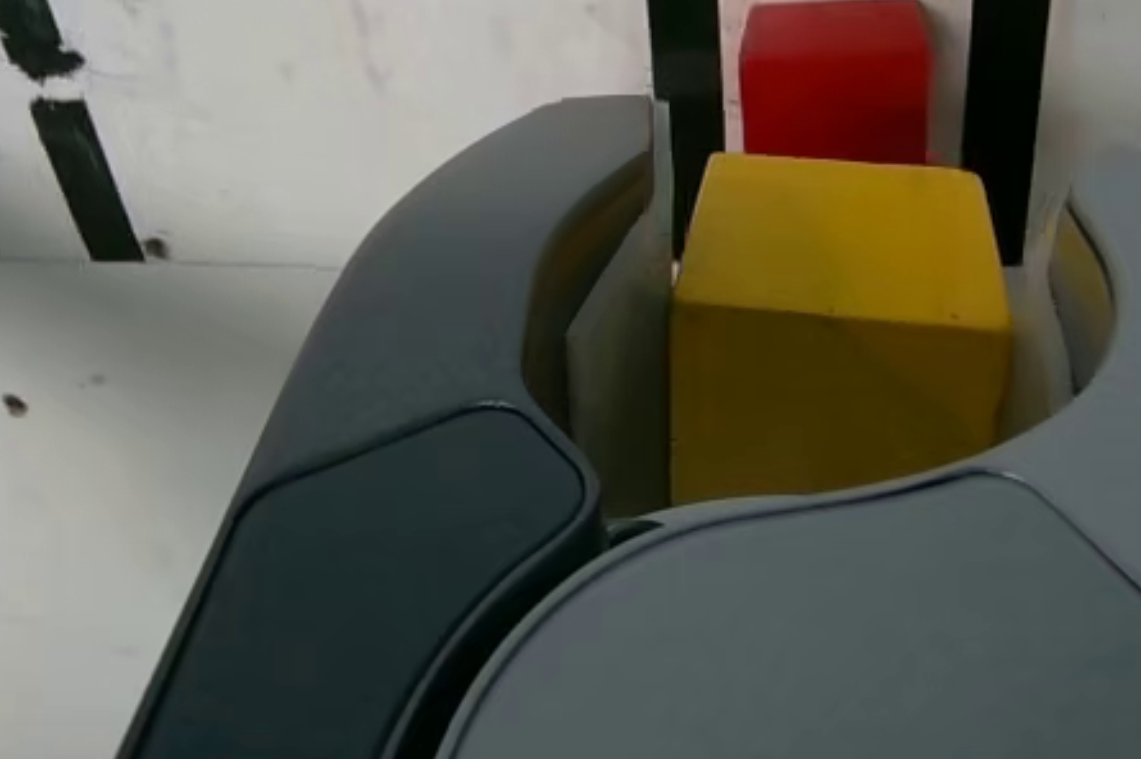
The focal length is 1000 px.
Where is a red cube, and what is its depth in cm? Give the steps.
Position in the image: (834, 73)
Edge pixels: (742, 80), (929, 80)
Apparent span = 929 - 742 = 187 px
Real span: about 4.0 cm
Distance = focal length * real span / apparent span = 1000 * 4.0 / 187 = 21.4 cm
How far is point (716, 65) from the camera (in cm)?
25.8
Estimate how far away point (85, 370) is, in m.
0.347
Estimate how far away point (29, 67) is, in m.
0.290
